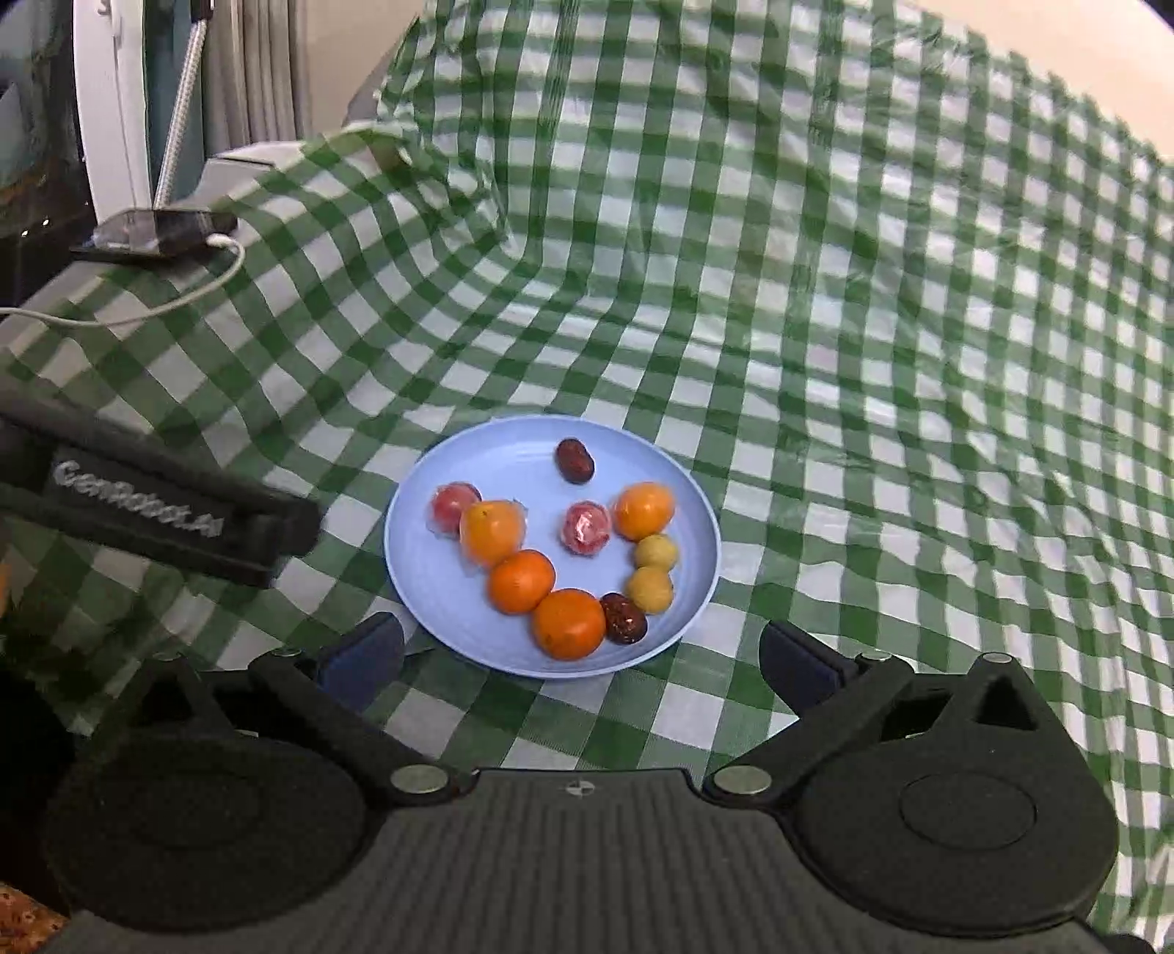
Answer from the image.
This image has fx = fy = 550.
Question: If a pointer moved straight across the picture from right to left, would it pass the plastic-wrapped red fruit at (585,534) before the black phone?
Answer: yes

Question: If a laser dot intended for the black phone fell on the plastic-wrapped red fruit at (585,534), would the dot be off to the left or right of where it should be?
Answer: right

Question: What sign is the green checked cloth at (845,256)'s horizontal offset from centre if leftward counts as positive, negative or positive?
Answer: negative

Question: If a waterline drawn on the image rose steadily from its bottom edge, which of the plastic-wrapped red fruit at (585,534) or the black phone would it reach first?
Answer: the plastic-wrapped red fruit

